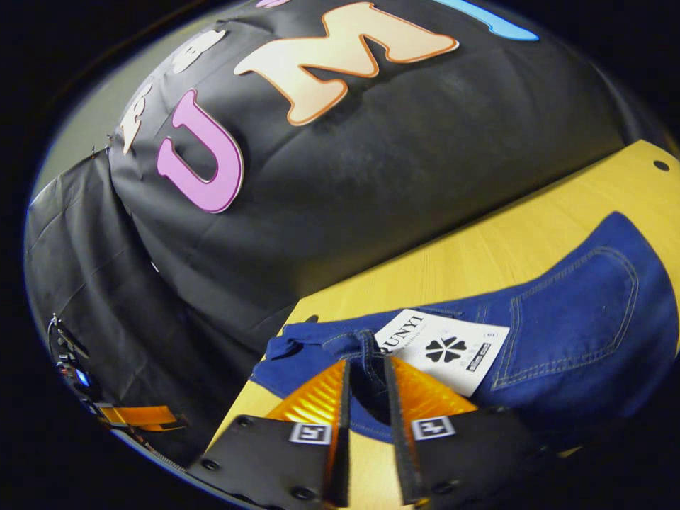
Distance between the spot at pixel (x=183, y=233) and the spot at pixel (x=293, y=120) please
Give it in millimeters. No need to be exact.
507
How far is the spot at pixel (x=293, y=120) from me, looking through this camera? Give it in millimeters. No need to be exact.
355
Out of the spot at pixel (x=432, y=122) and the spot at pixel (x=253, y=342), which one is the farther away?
spot at pixel (x=253, y=342)
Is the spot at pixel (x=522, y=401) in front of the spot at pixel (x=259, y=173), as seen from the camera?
Yes
